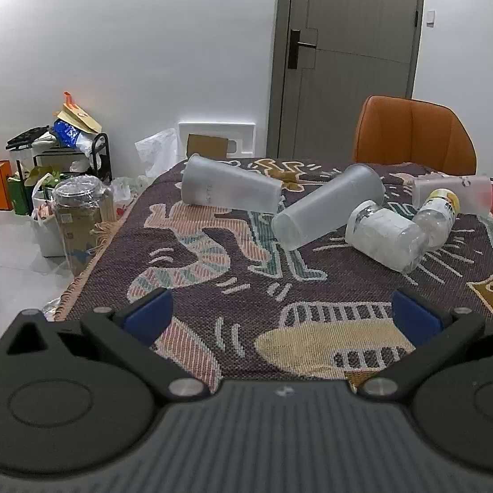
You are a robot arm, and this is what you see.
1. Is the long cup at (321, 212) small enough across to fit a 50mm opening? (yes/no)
no
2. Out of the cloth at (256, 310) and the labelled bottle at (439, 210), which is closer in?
cloth
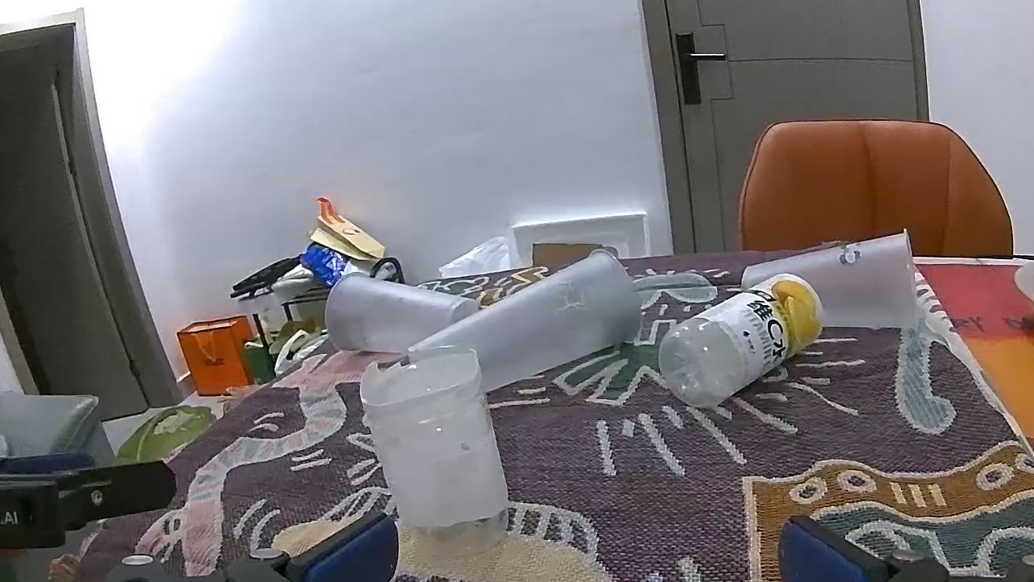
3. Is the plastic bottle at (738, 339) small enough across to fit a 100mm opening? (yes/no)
yes
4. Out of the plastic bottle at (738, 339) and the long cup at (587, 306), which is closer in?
plastic bottle
